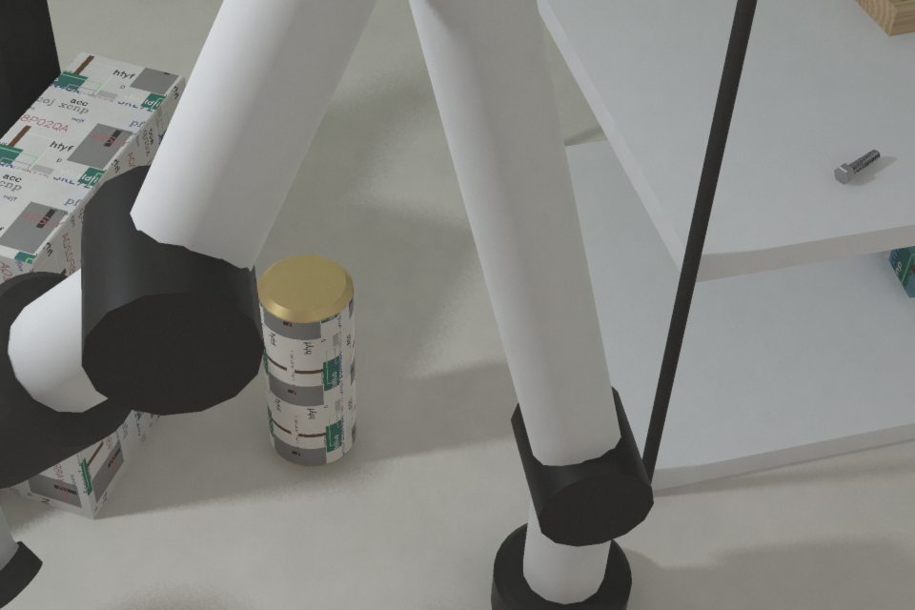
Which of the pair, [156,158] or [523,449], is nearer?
[156,158]

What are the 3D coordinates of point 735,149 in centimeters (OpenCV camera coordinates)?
(15.4, -8.6, 78.8)

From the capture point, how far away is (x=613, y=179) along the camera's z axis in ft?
3.414

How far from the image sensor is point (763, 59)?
33.45 inches

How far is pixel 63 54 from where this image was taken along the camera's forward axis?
3.774 ft

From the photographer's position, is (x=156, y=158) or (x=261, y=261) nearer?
(x=156, y=158)

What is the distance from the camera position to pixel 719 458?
859 millimetres

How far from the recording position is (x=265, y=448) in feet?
2.862

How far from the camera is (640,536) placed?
837 mm

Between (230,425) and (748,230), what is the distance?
1.134 ft

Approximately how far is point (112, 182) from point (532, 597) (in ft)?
1.247

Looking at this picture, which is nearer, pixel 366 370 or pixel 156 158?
pixel 156 158

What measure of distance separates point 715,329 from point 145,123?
39.6cm

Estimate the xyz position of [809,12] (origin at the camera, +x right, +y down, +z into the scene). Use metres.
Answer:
(0.220, -0.182, 0.887)

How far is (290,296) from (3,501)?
0.221m

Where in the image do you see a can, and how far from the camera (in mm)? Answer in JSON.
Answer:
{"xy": [309, 358], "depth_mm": 790}

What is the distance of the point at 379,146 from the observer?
1083mm

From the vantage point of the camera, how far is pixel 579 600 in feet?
2.498
